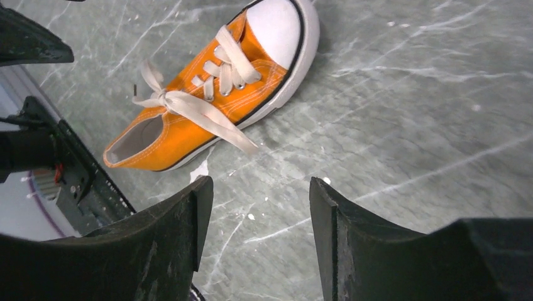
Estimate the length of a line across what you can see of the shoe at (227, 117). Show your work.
Physical size: about 10.5 cm
Endpoints: (194, 58), (247, 154)
Size in the image = sqrt((247 - 194)^2 + (154 - 58)^2) = 110 px
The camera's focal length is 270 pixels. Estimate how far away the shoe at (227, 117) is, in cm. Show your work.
Distance = focal length * physical size / size in the image = 270 * 10.5 / 110 = 25.8 cm
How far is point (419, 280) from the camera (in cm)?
4.6
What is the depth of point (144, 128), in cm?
28.1
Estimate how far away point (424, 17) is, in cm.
21.2
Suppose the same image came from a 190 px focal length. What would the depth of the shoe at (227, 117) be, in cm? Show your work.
Distance = focal length * physical size / size in the image = 190 * 10.5 / 110 = 18.1 cm
